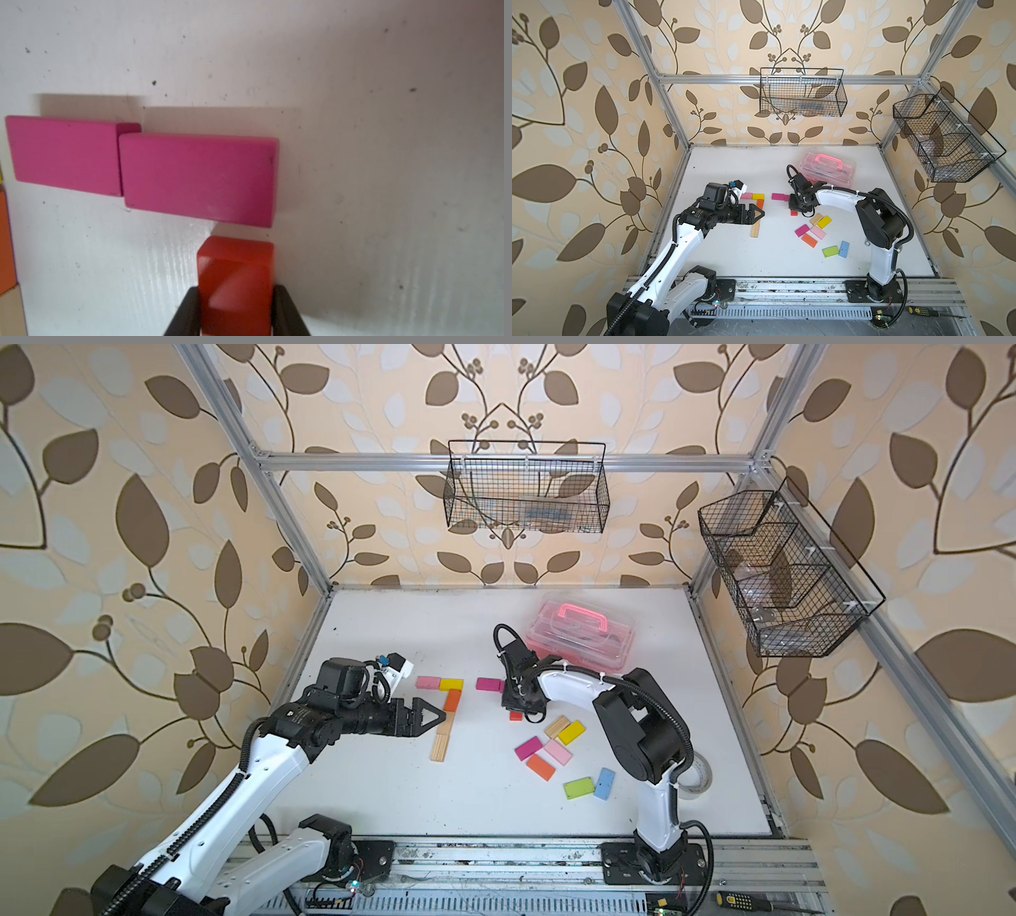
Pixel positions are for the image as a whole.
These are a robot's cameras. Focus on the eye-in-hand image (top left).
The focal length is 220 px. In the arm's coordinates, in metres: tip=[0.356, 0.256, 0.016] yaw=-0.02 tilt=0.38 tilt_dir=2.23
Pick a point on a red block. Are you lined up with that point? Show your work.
Red block: at (235, 272)
Spot straight below the gripper: (233, 302)
Gap right in the image ~ 0.002 m
Gap up in the image ~ 0.017 m
Image right, in the arm's axes = (cos(yaw), sin(yaw)) = (cos(-0.02), sin(-0.02)) = (1.000, -0.020)
Image up, in the arm's axes = (-sin(yaw), cos(yaw)) = (0.020, 1.000)
Move = gap right * image right + gap up * image up = 0.002 * (1.000, -0.020) + 0.017 * (0.020, 1.000) = (0.002, 0.017) m
New position = tip + move = (0.356, 0.256) + (0.002, 0.017) = (0.358, 0.273) m
Distance to move = sqrt(0.002**2 + 0.017**2) = 0.017 m
Lined up (within 0.02 m)? 0.017 < 0.02, so yes
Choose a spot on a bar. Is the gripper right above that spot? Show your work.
Bar: at (198, 177)
Spot straight below the gripper: (233, 302)
Gap right in the image ~ -0.013 m
Gap up in the image ~ 0.051 m
Image right, in the arm's axes = (cos(yaw), sin(yaw)) = (cos(-0.02), sin(-0.02)) = (1.000, -0.020)
Image up, in the arm's axes = (-sin(yaw), cos(yaw)) = (0.020, 1.000)
Move = gap right * image right + gap up * image up = -0.013 * (1.000, -0.020) + 0.051 * (0.020, 1.000) = (-0.012, 0.051) m
New position = tip + move = (0.356, 0.256) + (-0.012, 0.051) = (0.344, 0.307) m
Distance to move = sqrt((-0.012)**2 + 0.051**2) = 0.052 m
Lined up (within 0.02 m)? 0.052 >= 0.02, so no
